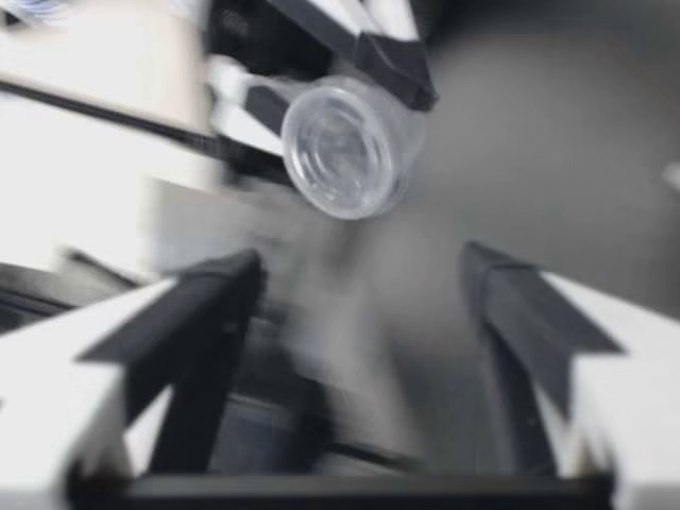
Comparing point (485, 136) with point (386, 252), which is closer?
point (485, 136)

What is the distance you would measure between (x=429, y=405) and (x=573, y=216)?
0.547 feet

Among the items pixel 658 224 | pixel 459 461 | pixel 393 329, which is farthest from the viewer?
pixel 393 329

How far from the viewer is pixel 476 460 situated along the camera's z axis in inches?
15.85

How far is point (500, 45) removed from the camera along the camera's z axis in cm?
46.0

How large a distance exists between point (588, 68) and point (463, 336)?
6.99 inches

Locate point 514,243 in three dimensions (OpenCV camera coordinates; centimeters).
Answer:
(10.7, -1.3, 40.9)

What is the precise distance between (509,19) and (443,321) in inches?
8.34

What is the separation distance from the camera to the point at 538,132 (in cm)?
40.4

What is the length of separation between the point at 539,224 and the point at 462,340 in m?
0.094

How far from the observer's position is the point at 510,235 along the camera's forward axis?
16.33 inches

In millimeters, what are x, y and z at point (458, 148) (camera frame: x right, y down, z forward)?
(87, -84, 486)

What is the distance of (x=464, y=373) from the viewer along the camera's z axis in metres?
0.429

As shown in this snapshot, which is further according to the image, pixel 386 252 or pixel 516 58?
pixel 386 252

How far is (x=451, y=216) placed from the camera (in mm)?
481

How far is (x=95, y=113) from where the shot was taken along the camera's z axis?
81.5cm

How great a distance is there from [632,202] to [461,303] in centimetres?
14.6

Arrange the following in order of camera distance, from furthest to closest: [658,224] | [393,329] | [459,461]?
[393,329] > [459,461] > [658,224]

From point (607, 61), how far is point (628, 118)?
0.041 metres

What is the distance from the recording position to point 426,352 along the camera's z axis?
481 mm

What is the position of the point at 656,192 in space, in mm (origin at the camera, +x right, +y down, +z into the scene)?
(150, -34, 318)

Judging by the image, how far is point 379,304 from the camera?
563 millimetres

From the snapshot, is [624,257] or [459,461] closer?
[624,257]
